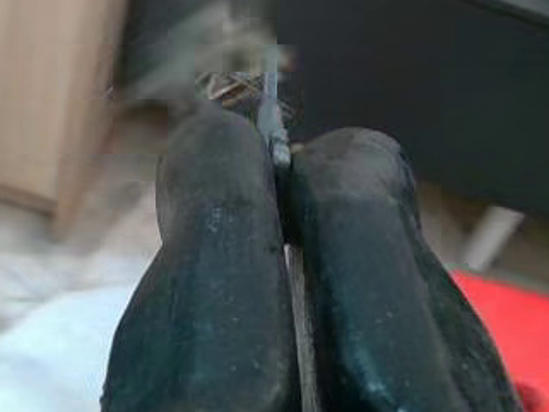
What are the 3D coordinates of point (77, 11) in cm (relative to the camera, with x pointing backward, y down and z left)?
(-86.6, -25.3, 25.5)

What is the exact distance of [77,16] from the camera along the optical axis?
2.856 feet

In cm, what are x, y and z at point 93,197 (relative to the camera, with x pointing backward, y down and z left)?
(-122.6, -1.6, 32.3)

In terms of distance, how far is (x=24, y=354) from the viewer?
959 mm

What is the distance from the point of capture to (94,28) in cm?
88.2

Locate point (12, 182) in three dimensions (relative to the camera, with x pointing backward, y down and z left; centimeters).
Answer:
(-105.3, -3.7, 40.5)

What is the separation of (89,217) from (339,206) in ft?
3.80

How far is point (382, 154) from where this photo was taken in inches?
3.64

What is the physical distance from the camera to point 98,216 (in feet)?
3.93

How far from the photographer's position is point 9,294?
101.9 cm

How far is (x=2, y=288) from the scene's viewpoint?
102.2 centimetres

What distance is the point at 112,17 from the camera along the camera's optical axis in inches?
37.39

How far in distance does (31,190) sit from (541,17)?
799 millimetres

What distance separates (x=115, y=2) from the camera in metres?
0.93
